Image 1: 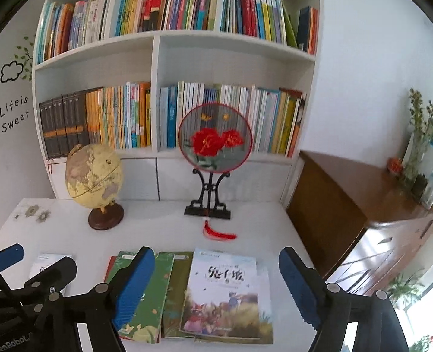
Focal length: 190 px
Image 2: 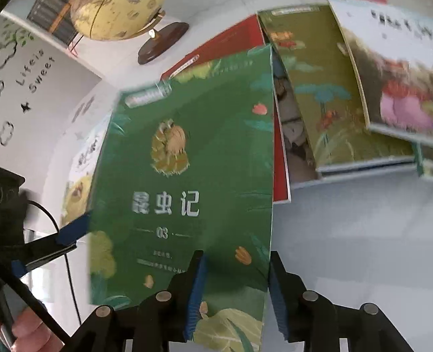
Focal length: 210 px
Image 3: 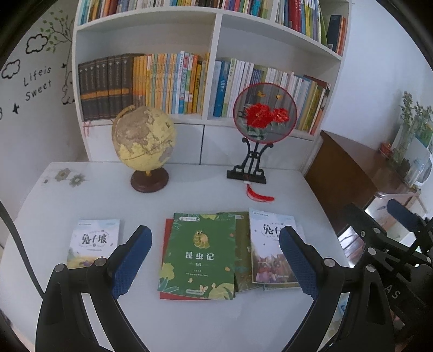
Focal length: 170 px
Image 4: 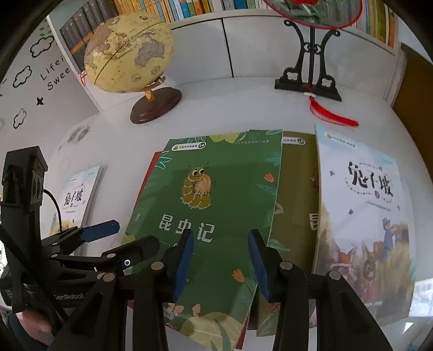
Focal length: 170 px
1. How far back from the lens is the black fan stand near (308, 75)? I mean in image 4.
The black fan stand near (308, 75) sits about 25.2 cm away.
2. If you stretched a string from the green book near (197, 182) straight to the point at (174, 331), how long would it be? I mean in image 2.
Around 8.7 cm.
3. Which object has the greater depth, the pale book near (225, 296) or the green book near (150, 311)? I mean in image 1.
The pale book.
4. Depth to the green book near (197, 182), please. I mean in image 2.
The camera is 12.7 cm from the green book near (197, 182).
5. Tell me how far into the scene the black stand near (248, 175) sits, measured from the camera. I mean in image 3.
It's roughly 63.4 cm from the lens.
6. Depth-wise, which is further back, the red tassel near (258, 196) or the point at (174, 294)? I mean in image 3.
The red tassel near (258, 196) lies farther out.
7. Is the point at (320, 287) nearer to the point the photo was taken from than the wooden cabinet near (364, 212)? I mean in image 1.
Yes
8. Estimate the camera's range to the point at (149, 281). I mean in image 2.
13.0 cm, roughly.
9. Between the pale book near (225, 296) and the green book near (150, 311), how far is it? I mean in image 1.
Somewhere around 16.7 cm.
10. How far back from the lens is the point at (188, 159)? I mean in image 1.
I'd estimate 54.5 cm.
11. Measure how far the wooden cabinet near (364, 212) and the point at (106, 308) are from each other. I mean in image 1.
About 47.0 cm.
